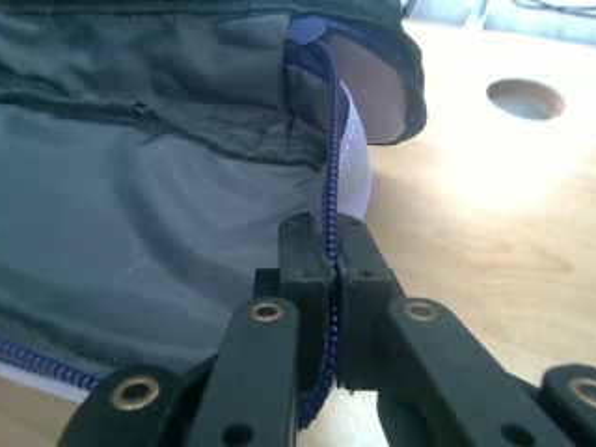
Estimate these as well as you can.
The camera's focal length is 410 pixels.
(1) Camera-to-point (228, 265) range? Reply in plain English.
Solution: The depth at point (228, 265) is 0.102 meters.
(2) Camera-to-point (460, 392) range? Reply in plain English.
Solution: The depth at point (460, 392) is 0.053 meters.
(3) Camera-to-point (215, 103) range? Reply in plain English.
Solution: The depth at point (215, 103) is 0.156 meters.
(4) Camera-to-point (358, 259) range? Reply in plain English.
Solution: The depth at point (358, 259) is 0.081 meters.
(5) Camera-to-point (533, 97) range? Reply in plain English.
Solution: The depth at point (533, 97) is 0.286 meters.
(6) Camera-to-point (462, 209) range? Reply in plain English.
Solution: The depth at point (462, 209) is 0.214 meters.
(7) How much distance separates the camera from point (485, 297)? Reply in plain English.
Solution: Looking through the camera, point (485, 297) is about 0.182 meters away.
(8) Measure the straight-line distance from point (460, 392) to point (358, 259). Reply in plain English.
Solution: The vector from point (460, 392) to point (358, 259) has a length of 0.033 meters.
